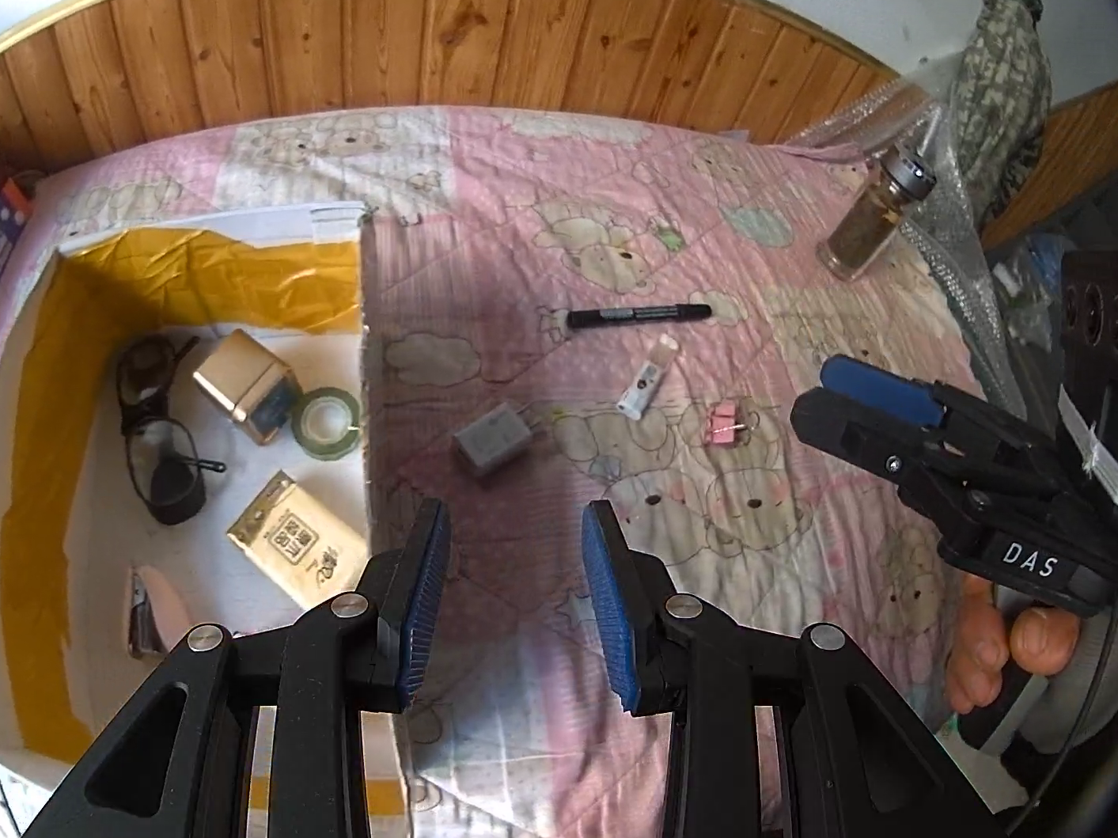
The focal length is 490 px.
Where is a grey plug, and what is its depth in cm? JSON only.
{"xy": [493, 441], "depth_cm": 29.7}
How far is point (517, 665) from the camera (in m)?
0.249
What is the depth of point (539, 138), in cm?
50.6
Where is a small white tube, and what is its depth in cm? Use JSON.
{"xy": [647, 390], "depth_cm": 34.7}
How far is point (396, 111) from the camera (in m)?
0.478
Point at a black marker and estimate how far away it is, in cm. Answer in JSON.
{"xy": [638, 315], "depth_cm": 37.8}
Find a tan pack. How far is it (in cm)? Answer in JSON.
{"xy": [301, 548], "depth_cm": 23.8}
